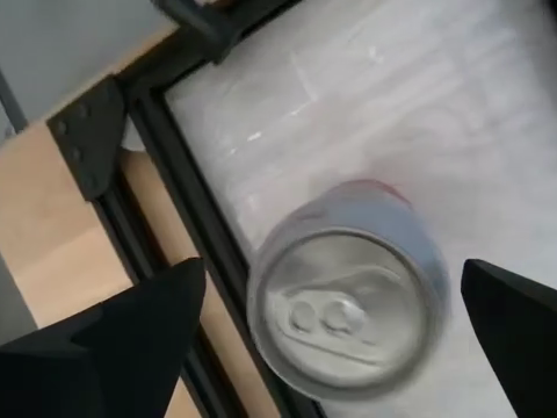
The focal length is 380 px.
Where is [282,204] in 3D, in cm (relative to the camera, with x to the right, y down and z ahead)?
(0.3, -0.2, 23.3)

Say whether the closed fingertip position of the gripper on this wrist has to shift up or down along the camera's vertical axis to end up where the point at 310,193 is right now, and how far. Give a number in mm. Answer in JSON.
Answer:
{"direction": "up", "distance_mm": 30}

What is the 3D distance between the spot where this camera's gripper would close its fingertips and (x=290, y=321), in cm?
1.5

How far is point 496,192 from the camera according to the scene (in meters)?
0.199

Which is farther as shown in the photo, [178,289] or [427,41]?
[427,41]

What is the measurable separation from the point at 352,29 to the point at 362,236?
15.1 cm

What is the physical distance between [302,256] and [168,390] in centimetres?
4.9

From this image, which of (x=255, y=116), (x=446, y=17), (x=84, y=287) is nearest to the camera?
(x=446, y=17)

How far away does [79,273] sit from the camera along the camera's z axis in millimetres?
266

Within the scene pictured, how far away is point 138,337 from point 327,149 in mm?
169

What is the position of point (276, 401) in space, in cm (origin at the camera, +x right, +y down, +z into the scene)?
(-0.1, 12.0, 23.3)

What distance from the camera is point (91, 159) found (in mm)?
241

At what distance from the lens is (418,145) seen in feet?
0.677

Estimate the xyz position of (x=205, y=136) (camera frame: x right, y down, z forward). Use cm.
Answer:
(-4.6, -4.6, 24.0)

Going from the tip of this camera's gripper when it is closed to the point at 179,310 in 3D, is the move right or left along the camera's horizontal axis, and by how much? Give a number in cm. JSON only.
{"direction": "left", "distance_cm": 3.6}

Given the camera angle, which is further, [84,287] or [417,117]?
[84,287]

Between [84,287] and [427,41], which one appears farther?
[84,287]

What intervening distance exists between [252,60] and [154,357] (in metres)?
0.190

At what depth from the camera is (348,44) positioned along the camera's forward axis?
21.0 centimetres

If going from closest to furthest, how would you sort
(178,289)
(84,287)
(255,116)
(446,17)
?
(178,289)
(446,17)
(255,116)
(84,287)

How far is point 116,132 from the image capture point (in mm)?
234

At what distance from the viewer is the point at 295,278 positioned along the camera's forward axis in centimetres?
11.0

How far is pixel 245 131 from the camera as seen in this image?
23.3 cm

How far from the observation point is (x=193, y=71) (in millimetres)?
229

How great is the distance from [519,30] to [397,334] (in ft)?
0.579

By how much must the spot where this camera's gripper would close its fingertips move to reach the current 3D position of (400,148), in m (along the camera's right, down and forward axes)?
(0.056, -0.054, 0.100)

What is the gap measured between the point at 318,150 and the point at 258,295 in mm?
126
